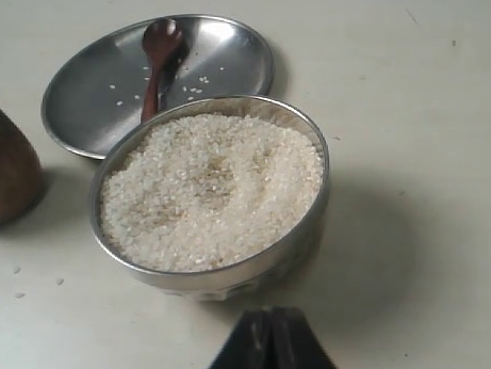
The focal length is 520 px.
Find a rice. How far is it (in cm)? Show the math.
Pixel: (211, 189)
Endpoints: (101, 193), (316, 193)
Apparent size = 316 - 101 = 215 px
True size ≈ 12.4 cm
Distance from the camera = focal length * true size / apparent size = 520 * 12.4 / 215 = 30.0 cm
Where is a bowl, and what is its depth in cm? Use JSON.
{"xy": [245, 275], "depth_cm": 25.8}
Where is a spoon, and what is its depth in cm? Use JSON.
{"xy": [162, 37], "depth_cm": 49.6}
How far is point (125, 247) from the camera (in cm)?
27.7
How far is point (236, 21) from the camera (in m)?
0.490
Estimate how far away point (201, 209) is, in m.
0.297
